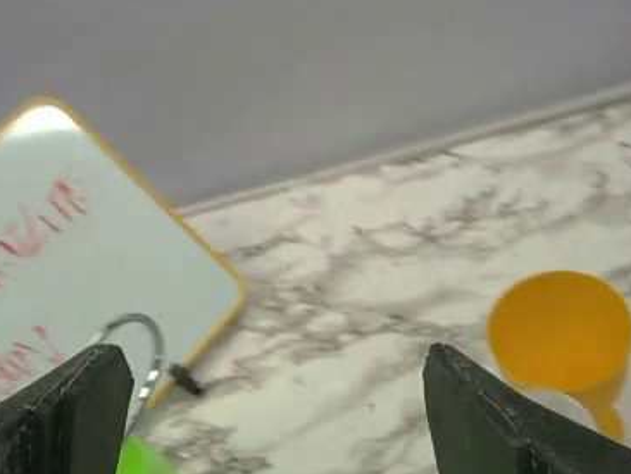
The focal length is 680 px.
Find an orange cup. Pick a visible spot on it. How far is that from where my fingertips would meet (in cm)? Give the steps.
Where the fingertips would meet: at (271, 364), depth ≈ 14.9 cm
Orange cup: at (559, 326), depth ≈ 41.3 cm
Ahead = object depth - fingertip depth = 41.3 - 14.9 = 26.4 cm
Right of the fingertips ≈ 16.6 cm
Down from the fingertips ≈ 1.2 cm
Straight-line distance = √(ahead² + right² + down²) = √(26.4² + 16.6² + 1.2²) = 31.2 cm
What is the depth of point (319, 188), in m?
0.773
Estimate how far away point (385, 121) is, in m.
0.737
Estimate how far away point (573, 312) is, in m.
0.415
